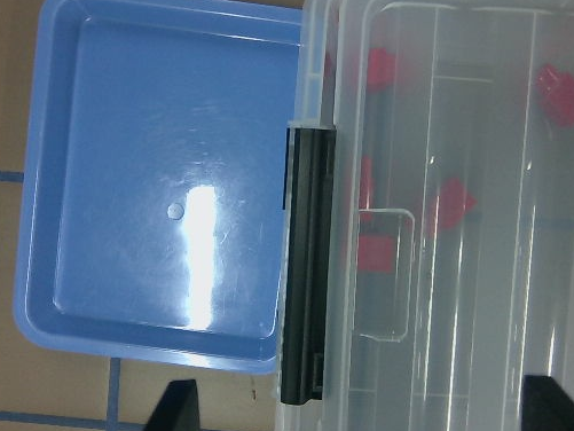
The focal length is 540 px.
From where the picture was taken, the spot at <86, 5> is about 47.2 cm away.
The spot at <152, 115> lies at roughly 49.7 cm from the camera.
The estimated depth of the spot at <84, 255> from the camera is 51.8 cm.
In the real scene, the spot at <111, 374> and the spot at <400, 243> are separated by 35.7 cm, point to point.
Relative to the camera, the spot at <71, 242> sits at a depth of 51.6 cm.
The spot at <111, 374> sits 52.9 cm from the camera.
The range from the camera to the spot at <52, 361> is 53.5 cm.
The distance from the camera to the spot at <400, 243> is 29.0 cm.
